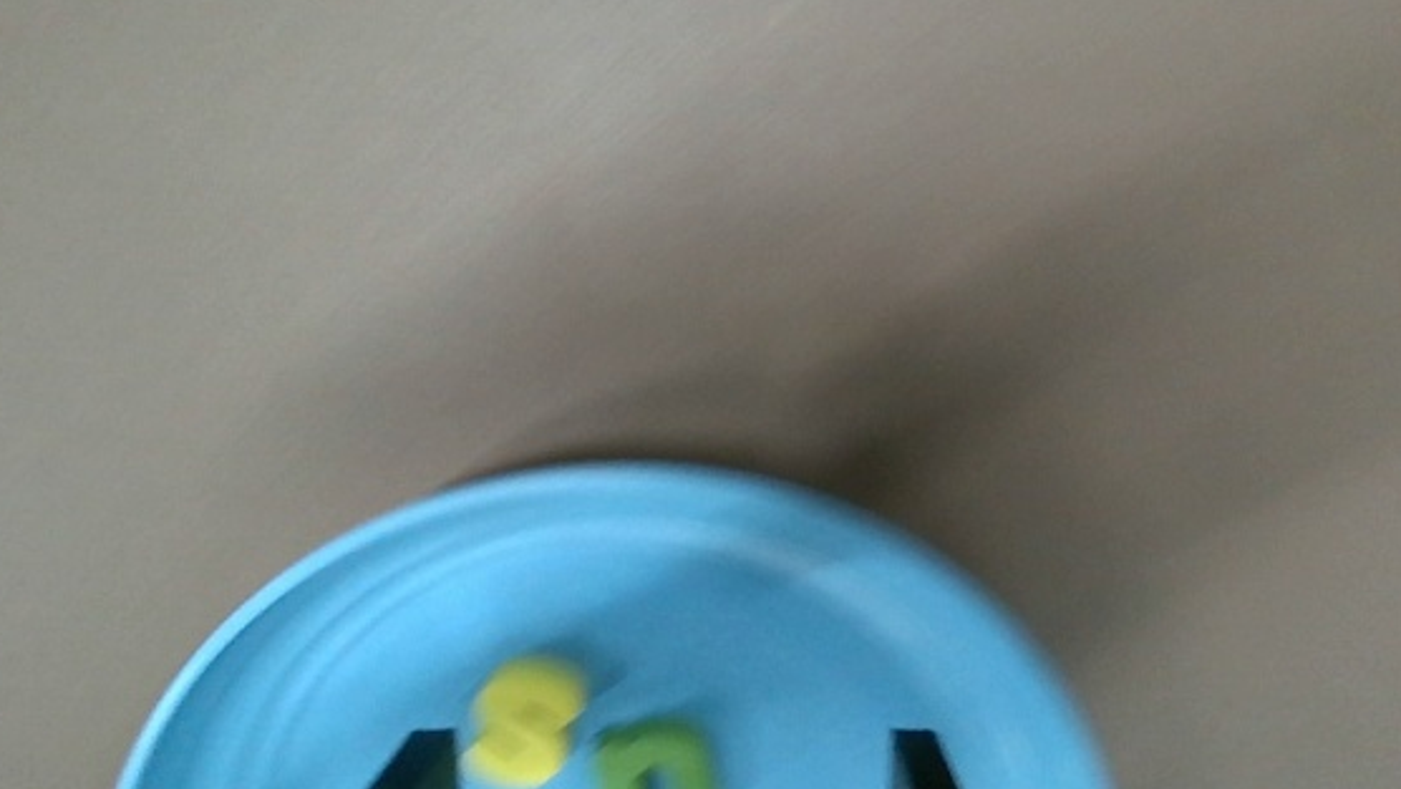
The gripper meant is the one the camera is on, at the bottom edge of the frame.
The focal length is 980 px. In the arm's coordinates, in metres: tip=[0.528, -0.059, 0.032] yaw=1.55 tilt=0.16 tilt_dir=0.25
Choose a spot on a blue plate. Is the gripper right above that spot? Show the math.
Blue plate: at (754, 608)
Where the gripper would land: (677, 668)
Error right in the image ≈ 0.016 m
Error up in the image ≈ 0.013 m
Image right, in the arm's axes = (cos(yaw), sin(yaw)) = (cos(1.55), sin(1.55)) = (0.021, 1.000)
Image up, in the arm's axes = (-sin(yaw), cos(yaw)) = (-1.000, 0.021)
Move = error right × image right + error up × image up = 0.016 × (0.021, 1.000) + 0.013 × (-1.000, 0.021) = (-0.013, 0.016) m
Goal = tip + move = (0.528, -0.059) + (-0.013, 0.016) = (0.515, -0.043) m
Length of the move = √((-0.013)² + 0.016²) = 0.021 m
Lined up (within 0.02 m)? 0.021 ≥ 0.02, so no
